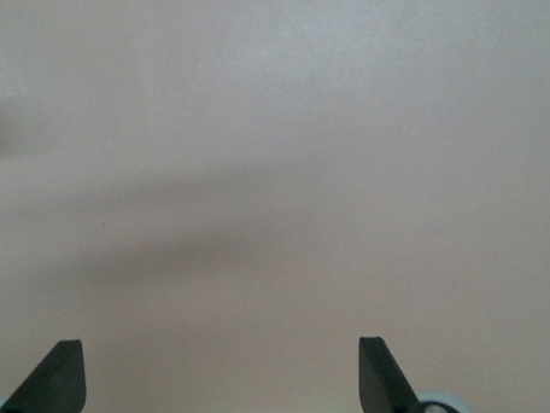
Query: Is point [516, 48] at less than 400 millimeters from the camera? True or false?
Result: false
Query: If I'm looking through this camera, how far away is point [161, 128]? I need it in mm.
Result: 625
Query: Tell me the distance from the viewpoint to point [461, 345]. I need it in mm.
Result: 710
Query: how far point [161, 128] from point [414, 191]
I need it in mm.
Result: 358
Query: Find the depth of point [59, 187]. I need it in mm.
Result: 644
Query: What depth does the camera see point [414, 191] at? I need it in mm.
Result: 652
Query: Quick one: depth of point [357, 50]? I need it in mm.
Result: 604
